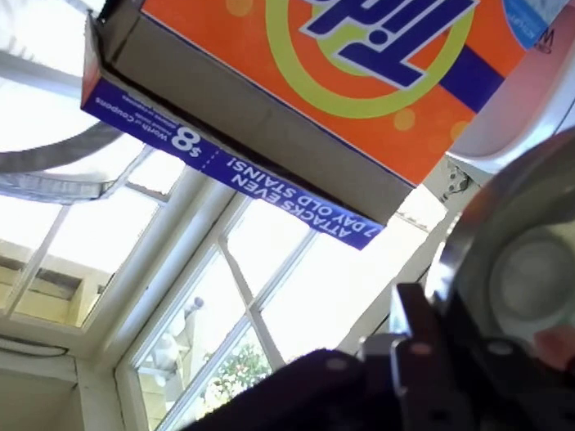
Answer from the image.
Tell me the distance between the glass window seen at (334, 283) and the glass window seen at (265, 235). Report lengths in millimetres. 238 mm
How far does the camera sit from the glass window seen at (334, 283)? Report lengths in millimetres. 1307 mm
